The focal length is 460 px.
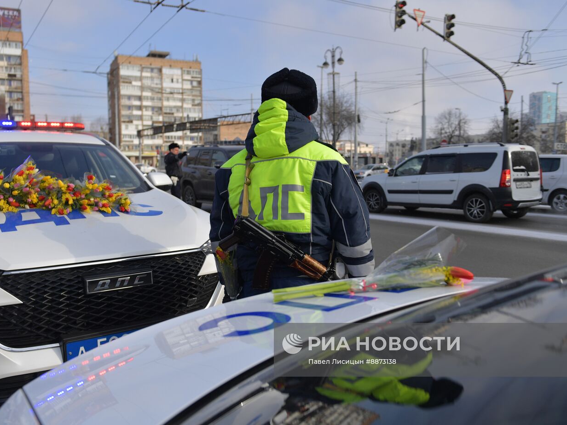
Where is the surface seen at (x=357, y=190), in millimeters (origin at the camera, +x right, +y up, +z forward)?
(365, 110, 2288)

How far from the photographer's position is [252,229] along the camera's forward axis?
7.04 feet

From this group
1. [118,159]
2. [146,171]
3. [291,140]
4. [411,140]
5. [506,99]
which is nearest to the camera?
[291,140]

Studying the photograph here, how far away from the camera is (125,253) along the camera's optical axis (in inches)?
106

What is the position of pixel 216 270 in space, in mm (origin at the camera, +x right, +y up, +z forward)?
(-428, -371, 2972)

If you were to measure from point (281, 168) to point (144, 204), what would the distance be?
6.22 ft

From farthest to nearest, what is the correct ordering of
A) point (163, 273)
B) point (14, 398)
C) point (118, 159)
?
1. point (118, 159)
2. point (163, 273)
3. point (14, 398)

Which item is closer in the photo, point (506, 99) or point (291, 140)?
point (291, 140)

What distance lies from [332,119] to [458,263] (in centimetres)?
3846

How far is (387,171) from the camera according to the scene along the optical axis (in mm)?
13850

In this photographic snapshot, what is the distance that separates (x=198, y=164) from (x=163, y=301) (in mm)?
11082

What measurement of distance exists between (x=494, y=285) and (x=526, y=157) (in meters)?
11.3

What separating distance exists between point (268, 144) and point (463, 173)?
1073 centimetres

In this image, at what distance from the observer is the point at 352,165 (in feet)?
153

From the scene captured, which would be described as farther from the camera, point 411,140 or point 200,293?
point 411,140

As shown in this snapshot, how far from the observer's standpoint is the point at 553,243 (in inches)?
325

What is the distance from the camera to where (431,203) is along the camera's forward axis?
1249 cm

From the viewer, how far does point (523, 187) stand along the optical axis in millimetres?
11407

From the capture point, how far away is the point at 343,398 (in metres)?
1.07

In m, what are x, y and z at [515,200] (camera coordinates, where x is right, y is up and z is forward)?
(5.50, 0.28, 11.13)

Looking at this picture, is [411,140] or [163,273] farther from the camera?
[411,140]

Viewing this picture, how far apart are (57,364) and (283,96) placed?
1.81 m

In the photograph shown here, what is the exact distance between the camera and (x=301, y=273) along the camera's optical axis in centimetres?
228
